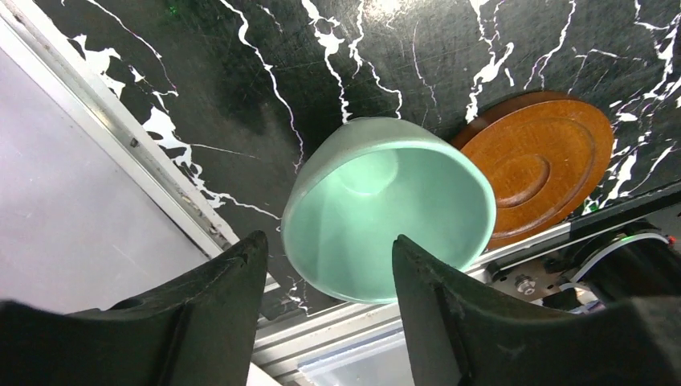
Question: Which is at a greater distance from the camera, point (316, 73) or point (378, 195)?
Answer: point (378, 195)

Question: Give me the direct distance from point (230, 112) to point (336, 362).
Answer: 10.6 inches

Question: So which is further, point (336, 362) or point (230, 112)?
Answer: point (336, 362)

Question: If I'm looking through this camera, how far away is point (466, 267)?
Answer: 6.5 inches

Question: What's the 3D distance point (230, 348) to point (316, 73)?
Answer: 4.6 inches

